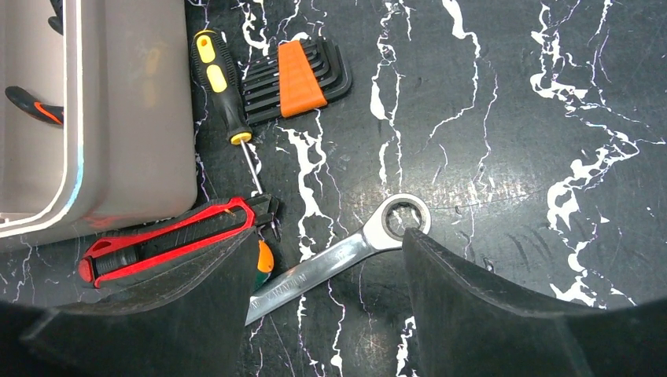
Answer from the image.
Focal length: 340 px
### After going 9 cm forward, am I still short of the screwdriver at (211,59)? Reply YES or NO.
YES

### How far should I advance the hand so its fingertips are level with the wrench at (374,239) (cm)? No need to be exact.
Looks like 3 cm.

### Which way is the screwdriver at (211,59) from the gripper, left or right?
Pretty sure it's left.

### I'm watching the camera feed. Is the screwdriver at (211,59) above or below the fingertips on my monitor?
In the frame, the screwdriver at (211,59) is above the fingertips.

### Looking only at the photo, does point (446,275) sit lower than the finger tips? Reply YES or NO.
YES.

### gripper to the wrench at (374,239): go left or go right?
The answer is right.

